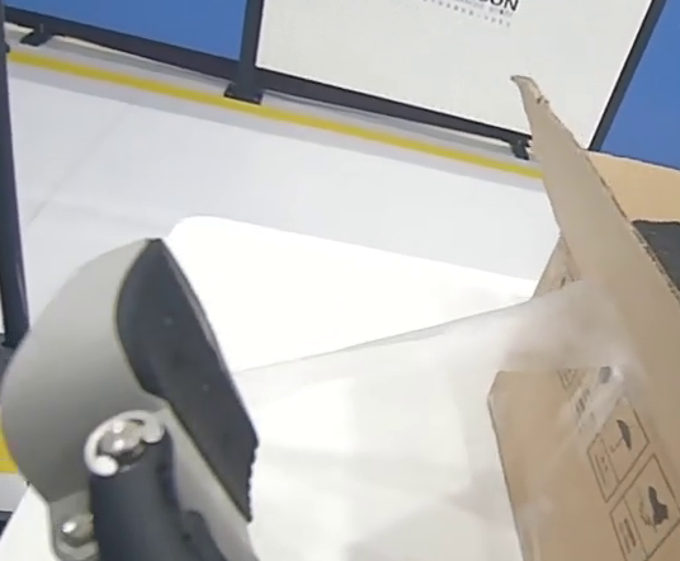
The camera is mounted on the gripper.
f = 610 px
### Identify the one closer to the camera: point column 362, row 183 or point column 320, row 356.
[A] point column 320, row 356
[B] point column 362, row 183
A

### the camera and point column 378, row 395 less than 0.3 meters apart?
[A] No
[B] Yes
A

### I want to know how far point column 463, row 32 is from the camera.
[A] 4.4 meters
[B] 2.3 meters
B

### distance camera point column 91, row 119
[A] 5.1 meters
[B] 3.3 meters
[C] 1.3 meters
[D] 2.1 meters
D

